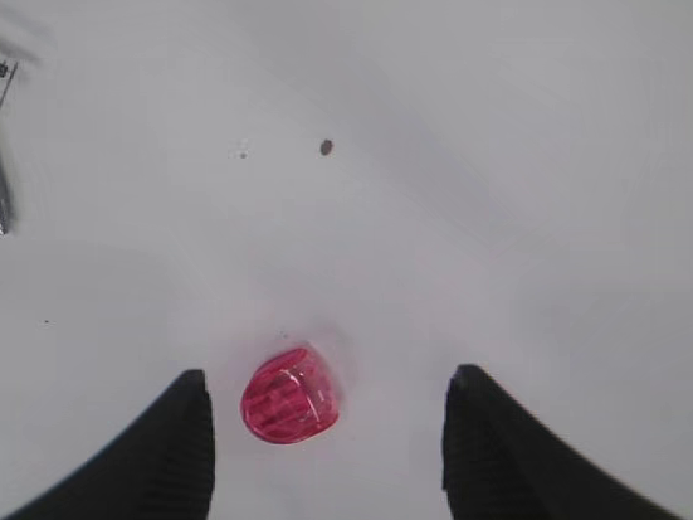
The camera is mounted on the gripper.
(1) Estimate the red sharpener's real width, not how big it looks in the image. Give it in inches.
Solution: 1.8 inches
